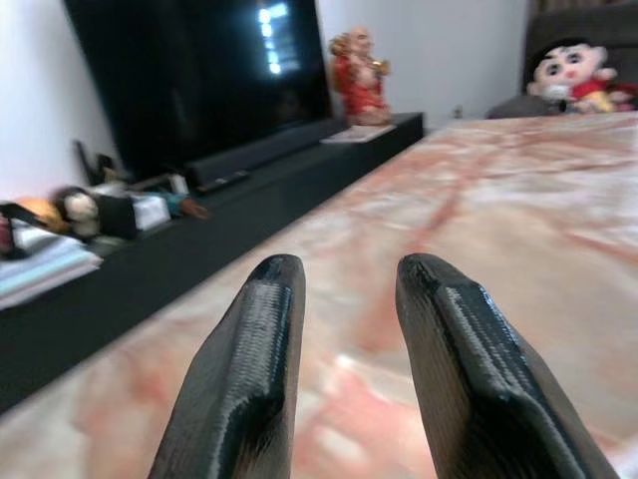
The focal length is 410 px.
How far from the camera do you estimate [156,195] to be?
105.5 centimetres

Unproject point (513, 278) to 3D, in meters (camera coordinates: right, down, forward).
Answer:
(0.138, 0.028, 0.288)

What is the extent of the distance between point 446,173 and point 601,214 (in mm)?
213

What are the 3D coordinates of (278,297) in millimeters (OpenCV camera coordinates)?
(-8, 11, 73)

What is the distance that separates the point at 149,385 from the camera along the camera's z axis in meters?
0.27

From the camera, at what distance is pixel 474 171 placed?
1.725 ft

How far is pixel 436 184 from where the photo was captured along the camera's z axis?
50.0cm

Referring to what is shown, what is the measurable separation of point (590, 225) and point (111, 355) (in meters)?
0.40

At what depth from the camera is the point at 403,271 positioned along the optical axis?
96 millimetres

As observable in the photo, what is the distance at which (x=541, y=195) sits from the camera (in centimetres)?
41.2

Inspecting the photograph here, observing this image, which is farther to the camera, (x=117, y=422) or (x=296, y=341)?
(x=117, y=422)

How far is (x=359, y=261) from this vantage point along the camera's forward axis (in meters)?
0.36

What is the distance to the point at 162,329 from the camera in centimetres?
32.8

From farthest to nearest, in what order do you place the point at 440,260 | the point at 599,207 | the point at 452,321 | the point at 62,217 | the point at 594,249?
the point at 62,217 > the point at 599,207 > the point at 594,249 > the point at 440,260 > the point at 452,321

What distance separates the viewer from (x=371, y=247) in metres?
0.38

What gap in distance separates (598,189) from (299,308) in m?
0.43

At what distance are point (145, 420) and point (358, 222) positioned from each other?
0.27 m

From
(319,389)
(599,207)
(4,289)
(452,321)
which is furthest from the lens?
(4,289)

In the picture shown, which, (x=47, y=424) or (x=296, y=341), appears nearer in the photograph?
(x=296, y=341)

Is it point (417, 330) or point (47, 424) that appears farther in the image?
point (47, 424)

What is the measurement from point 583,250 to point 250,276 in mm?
302

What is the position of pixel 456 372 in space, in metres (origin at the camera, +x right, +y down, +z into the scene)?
(0.021, 0.020, 0.062)

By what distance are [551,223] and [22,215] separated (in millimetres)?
933
